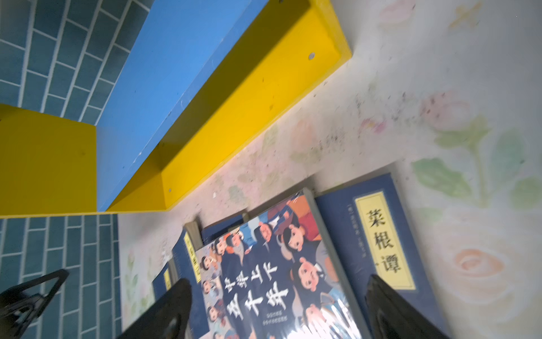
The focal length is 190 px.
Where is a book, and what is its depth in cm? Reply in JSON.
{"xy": [362, 212], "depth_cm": 21.9}
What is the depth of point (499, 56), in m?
0.173
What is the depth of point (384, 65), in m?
0.226
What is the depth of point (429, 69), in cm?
20.1
